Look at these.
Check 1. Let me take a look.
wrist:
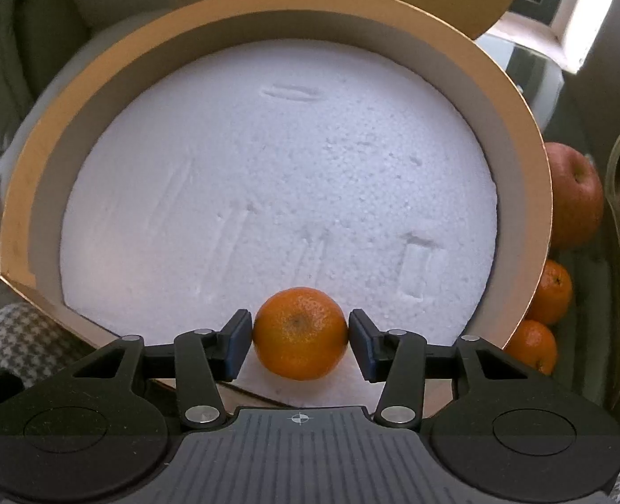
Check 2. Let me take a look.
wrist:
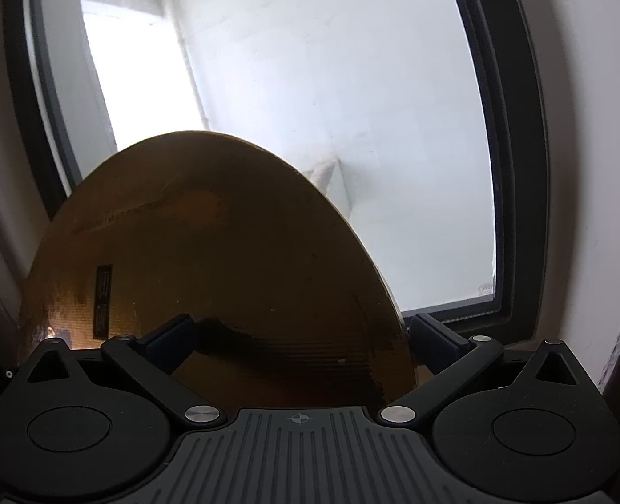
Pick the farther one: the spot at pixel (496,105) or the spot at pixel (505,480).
the spot at pixel (496,105)
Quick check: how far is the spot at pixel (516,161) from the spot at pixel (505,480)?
approx. 25.2 centimetres
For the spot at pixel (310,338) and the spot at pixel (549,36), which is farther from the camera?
the spot at pixel (549,36)
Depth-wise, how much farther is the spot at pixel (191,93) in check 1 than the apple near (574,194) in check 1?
approx. 11.2 centimetres
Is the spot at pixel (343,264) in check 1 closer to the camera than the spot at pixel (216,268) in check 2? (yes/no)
no
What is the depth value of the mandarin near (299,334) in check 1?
approx. 13.1 centimetres
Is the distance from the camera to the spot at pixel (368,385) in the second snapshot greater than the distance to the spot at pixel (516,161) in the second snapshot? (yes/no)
no
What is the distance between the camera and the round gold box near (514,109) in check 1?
approx. 17.7 centimetres
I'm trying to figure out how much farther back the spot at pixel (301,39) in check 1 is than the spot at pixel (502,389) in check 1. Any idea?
approx. 21.6 centimetres
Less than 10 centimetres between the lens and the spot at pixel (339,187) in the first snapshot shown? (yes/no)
no
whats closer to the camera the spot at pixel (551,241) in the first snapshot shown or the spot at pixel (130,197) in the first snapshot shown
the spot at pixel (551,241) in the first snapshot shown
